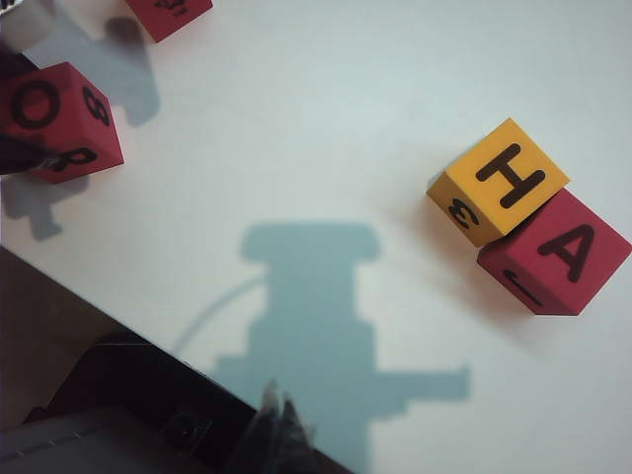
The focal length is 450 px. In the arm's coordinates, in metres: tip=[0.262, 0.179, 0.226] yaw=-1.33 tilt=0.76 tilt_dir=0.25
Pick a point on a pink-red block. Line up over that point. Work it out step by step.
Pink-red block: at (53, 109)
Going straight down, the gripper lands at: (314, 358)
Offset right in the picture ≈ -0.155 m
Offset up in the picture ≈ 0.142 m
Picture right, in the arm's axes = (cos(yaw), sin(yaw)) = (cos(-1.33), sin(-1.33)) = (0.238, -0.971)
Picture up, in the arm's axes = (-sin(yaw), cos(yaw)) = (0.971, 0.238)
Move = offset right * picture right + offset up * picture up = -0.155 * (0.238, -0.971) + 0.142 * (0.971, 0.238) = (0.101, 0.184) m
Target = tip + move = (0.262, 0.179) + (0.101, 0.184) = (0.363, 0.363) m
Length of the move = sqrt(0.101^2 + 0.184^2) = 0.210 m
Lined up to begin with (within 0.02 m)? 0.210 >= 0.02, so no
